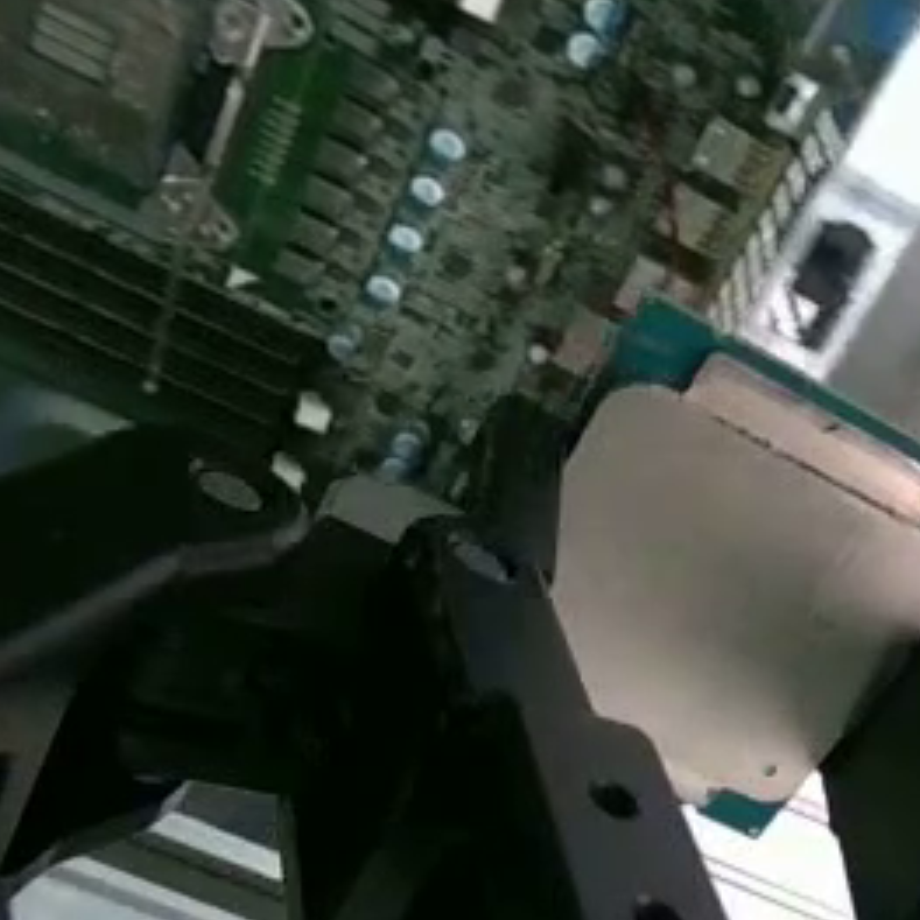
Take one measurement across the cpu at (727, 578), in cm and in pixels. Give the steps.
Actual size ≈ 4.2 cm
Edges: (561, 481), (887, 672)
Apparent size = √((887 - 561)² + (672 - 481)²) = 378 px
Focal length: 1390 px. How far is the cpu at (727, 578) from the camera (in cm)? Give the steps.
Distance = focal length × actual size / apparent size = 1390 × 4.2 / 378 = 15.4 cm
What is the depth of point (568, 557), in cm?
14.5
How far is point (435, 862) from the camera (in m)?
0.093
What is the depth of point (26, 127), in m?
0.345
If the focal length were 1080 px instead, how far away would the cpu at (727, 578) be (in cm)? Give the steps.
Distance = focal length × actual size / apparent size = 1080 × 4.2 / 378 = 12.0 cm
